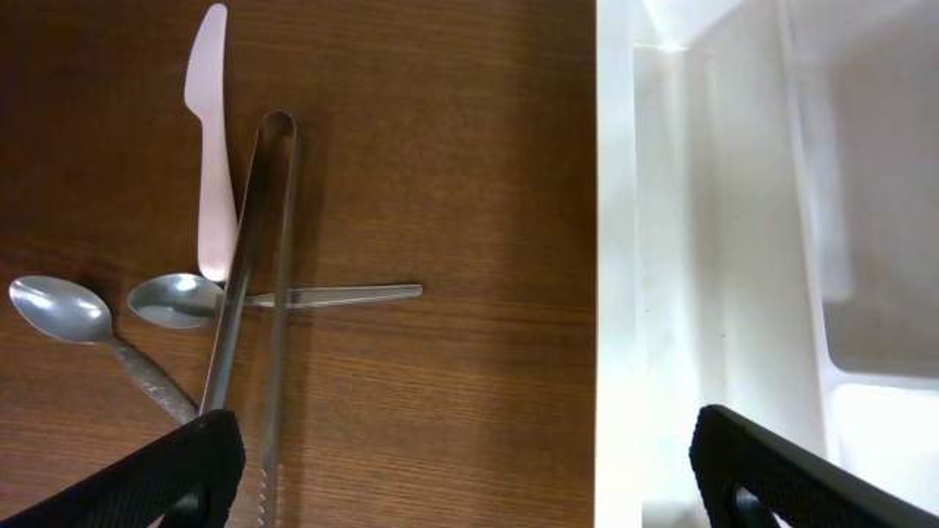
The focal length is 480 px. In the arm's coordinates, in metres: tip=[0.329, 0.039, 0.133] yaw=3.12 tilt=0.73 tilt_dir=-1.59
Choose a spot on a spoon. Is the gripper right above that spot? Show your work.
Spoon: at (60, 307)
Where the gripper would land: (470, 413)
Error right in the picture ≈ -0.195 m
Error up in the picture ≈ 0.047 m
Picture right, in the arm's axes = (cos(yaw), sin(yaw)) = (cos(3.12), sin(3.12)) = (-1.000, 0.022)
Picture up, in the arm's axes = (-sin(yaw), cos(yaw)) = (-0.022, -1.000)
Move = error right × picture right + error up × picture up = -0.195 × (-1.000, 0.022) + 0.047 × (-0.022, -1.000) = (0.194, -0.051) m
Target = tip + move = (0.329, 0.039) + (0.194, -0.051) = (0.523, -0.012) m
Distance to move = √(0.194² + (-0.051)²) = 0.201 m
Lined up (within 0.02 m)? 0.201 ≥ 0.02, so no
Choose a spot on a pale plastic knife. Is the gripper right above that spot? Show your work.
Pale plastic knife: at (203, 74)
Where the gripper would land: (470, 413)
Error right in the picture ≈ -0.157 m
Error up in the picture ≈ 0.188 m
Picture right, in the arm's axes = (cos(yaw), sin(yaw)) = (cos(3.12), sin(3.12)) = (-1.000, 0.022)
Picture up, in the arm's axes = (-sin(yaw), cos(yaw)) = (-0.022, -1.000)
Move = error right × picture right + error up × picture up = -0.157 × (-1.000, 0.022) + 0.188 × (-0.022, -1.000) = (0.153, -0.191) m
Target = tip + move = (0.329, 0.039) + (0.153, -0.191) = (0.482, -0.152) m
Distance to move = √(0.153² + (-0.191)²) = 0.245 m
Lined up (within 0.02 m)? 0.245 ≥ 0.02, so no
